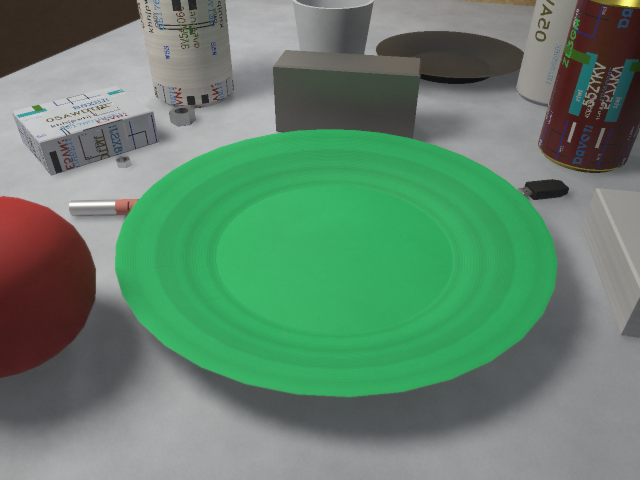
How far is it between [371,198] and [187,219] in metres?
0.123

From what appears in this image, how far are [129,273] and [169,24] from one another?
263 millimetres

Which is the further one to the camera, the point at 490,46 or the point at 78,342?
the point at 490,46

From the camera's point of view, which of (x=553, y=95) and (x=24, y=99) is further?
(x=24, y=99)

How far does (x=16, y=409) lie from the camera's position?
230 mm

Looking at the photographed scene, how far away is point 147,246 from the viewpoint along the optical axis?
0.963ft

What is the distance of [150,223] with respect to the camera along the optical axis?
310mm

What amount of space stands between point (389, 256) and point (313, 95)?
0.583ft

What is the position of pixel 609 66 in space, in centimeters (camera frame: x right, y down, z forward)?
(19.2, -11.5, 34.8)

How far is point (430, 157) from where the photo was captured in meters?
0.375

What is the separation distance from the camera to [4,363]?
0.702ft

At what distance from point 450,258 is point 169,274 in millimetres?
160

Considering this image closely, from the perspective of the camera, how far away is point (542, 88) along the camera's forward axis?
0.486 meters

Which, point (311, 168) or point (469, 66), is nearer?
point (311, 168)

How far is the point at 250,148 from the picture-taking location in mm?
383

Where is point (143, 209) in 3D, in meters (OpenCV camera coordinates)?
(-0.106, -0.018, 0.316)

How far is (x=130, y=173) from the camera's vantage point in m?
0.394
